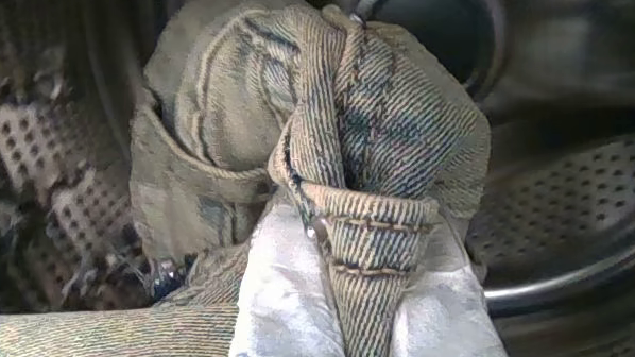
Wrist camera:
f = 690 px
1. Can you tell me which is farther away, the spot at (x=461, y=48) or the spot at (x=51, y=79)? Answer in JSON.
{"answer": "spot at (x=461, y=48)"}
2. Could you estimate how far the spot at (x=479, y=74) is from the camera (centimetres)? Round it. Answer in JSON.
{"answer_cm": 52}
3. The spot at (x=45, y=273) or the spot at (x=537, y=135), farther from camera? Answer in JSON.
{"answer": "spot at (x=537, y=135)"}
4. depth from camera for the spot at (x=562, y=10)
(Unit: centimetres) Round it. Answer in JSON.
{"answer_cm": 49}
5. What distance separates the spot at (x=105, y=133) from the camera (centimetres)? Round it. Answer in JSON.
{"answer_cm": 50}
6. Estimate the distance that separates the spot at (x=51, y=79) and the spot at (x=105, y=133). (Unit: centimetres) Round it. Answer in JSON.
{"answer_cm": 6}
